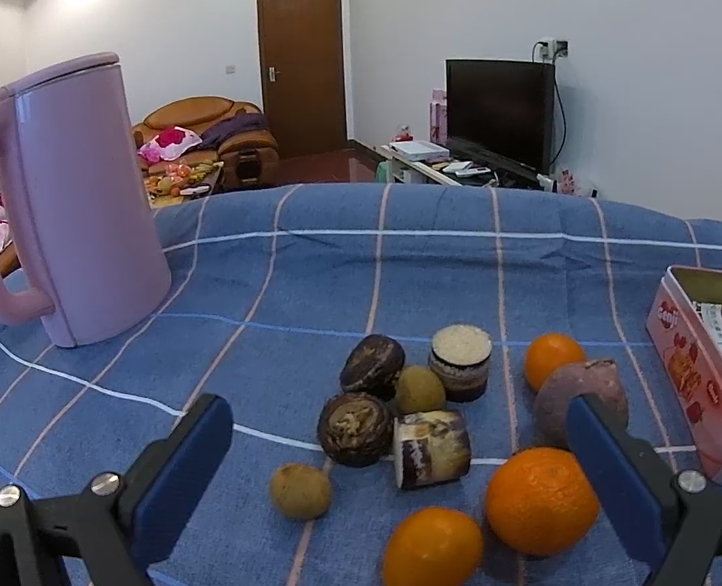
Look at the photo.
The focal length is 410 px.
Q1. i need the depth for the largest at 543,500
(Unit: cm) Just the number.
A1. 12.1

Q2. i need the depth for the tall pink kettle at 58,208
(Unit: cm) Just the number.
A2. 22.6

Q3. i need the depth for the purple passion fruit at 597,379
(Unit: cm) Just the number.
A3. 15.1

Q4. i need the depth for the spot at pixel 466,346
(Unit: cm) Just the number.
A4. 20.8

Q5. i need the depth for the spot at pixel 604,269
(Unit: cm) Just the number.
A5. 26.6

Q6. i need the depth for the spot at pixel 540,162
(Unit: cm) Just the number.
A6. 139.4

